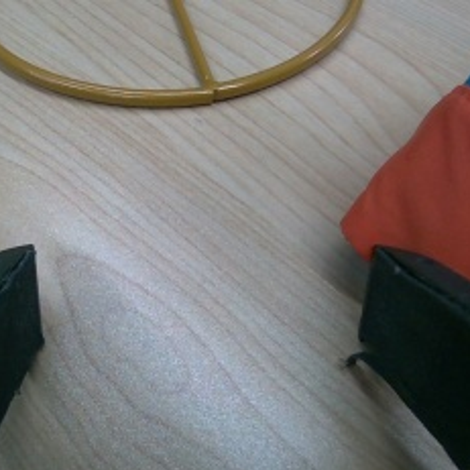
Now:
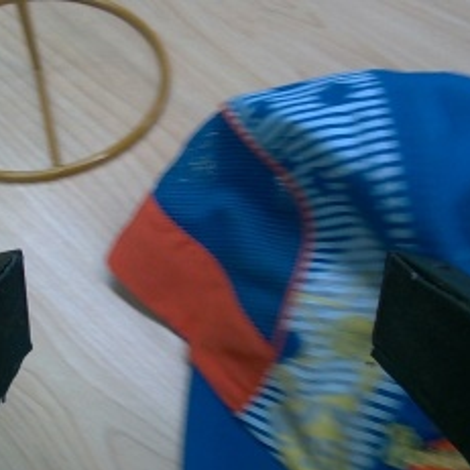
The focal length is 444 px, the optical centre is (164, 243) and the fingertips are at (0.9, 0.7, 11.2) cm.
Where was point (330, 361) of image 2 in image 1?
out of view
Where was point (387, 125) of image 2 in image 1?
out of view
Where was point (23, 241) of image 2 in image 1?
[159, 196]
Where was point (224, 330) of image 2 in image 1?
out of view
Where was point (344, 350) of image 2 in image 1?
out of view
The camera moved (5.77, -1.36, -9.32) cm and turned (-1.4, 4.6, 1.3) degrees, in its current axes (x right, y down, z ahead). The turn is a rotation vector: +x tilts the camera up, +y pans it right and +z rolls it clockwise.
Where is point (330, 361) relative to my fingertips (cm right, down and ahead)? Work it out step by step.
In image 1: out of view, so can't triangulate
Depth by eye ≈ 13.6 cm
Right of the camera = (x - centre x) * depth / focal length = (330 - 164) * 13.6 / 444 = 5.1 cm
Down from the camera = (y - centre y) * depth / focal length = (361 - 243) * 13.6 / 444 = 3.6 cm
Offset = (right, down, depth) - fingertips = (5.1, 3.6, 13.6) - (0.9, 0.7, 11.2) = (4.2, 2.9, 2.4) cm
If I closed now, would that point be between the fingertips? no
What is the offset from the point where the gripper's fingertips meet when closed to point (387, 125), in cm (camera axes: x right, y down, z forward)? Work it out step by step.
In image 1: out of view, so can't triangulate
Depth by eye ≈ 12.2 cm
Right of the camera = (x - centre x) * depth / focal length = (387 - 164) * 12.2 / 444 = 6.1 cm
Down from the camera = (y - centre y) * depth / focal length = (125 - 243) * 12.2 / 444 = -3.2 cm
Offset = (right, down, depth) - fingertips = (6.1, -3.2, 12.2) - (0.9, 0.7, 11.2) = (5.2, -3.9, 1.0) cm
If I closed now, would that point be between the fingertips? no
